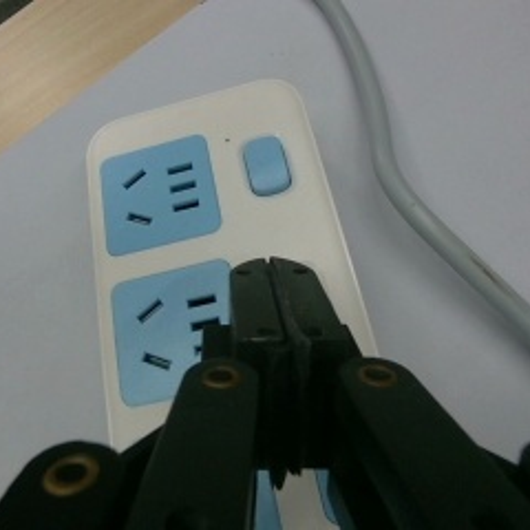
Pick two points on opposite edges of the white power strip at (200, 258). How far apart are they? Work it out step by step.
True size ≈ 6.9 cm
Endpoints: (97, 290), (336, 218)
Size in pixels = √((336 - 97)² + (290 - 218)²) = 250 px
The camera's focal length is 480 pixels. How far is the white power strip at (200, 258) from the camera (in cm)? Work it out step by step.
Depth = focal length × true size / size in pixels = 480 × 6.9 / 250 = 13.2 cm
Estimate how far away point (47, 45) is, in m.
0.250
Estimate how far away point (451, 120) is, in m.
0.167
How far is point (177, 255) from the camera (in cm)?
13.4
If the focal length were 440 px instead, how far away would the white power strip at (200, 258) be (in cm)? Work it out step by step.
Depth = focal length × true size / size in pixels = 440 × 6.9 / 250 = 12.1 cm
